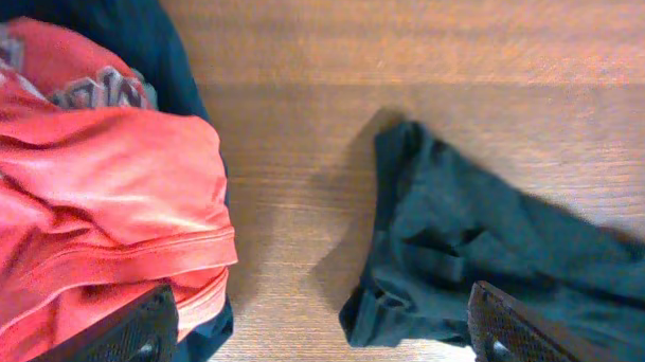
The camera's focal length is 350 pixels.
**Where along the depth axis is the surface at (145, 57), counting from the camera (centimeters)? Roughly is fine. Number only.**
24

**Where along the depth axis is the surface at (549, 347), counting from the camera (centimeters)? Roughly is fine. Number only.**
6

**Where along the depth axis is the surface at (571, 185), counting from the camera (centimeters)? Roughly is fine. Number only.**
28

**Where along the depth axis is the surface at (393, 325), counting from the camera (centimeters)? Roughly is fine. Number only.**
26

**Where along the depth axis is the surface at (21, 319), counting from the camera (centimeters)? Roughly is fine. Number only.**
16

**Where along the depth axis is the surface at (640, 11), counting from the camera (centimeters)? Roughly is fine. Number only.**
26

